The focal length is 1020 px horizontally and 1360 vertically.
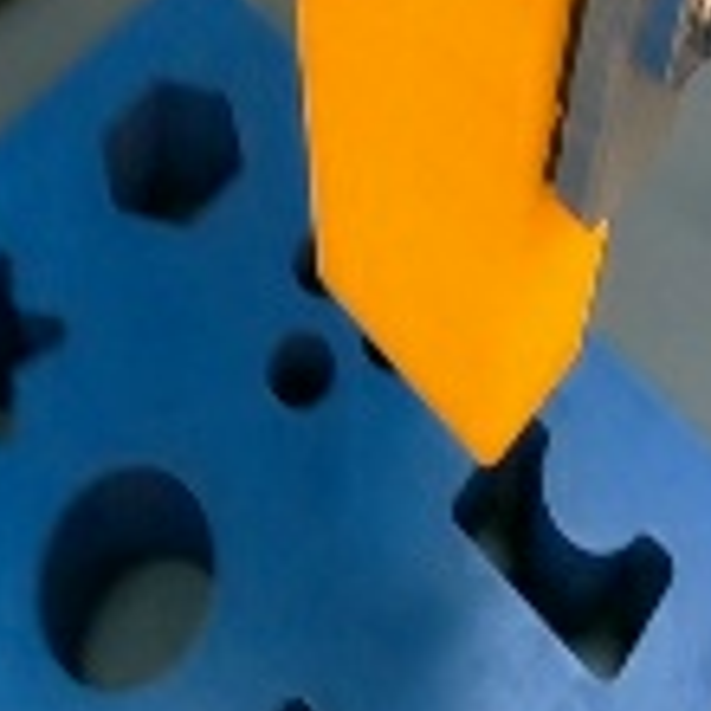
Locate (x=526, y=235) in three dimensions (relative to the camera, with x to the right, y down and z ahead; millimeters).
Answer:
(24, -13, 141)

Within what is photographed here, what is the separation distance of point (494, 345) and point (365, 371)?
0.117 m

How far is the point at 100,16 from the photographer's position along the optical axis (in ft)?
1.259

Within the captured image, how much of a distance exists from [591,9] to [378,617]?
0.158 metres

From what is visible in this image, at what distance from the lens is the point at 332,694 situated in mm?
242

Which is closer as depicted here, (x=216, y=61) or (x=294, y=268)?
(x=294, y=268)

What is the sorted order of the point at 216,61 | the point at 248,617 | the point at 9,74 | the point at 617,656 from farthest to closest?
the point at 9,74 → the point at 216,61 → the point at 617,656 → the point at 248,617

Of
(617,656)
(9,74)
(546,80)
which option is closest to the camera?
(546,80)

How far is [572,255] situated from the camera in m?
0.156

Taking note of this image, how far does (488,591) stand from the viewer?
0.251 m

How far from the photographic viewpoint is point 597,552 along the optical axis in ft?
0.833

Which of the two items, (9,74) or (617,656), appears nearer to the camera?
(617,656)

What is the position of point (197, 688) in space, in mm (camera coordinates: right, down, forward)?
(-36, 57, 242)

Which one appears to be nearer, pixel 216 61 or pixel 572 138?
pixel 572 138

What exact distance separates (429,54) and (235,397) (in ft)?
0.483

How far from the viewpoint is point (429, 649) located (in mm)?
246

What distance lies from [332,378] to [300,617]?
55mm

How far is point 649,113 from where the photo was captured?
125 mm

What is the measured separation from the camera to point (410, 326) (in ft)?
0.572

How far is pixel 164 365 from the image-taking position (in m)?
0.274

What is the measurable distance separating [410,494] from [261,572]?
1.56 inches

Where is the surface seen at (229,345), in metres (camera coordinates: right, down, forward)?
(-0.034, -0.002, 0.276)

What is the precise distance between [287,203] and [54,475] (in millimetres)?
85
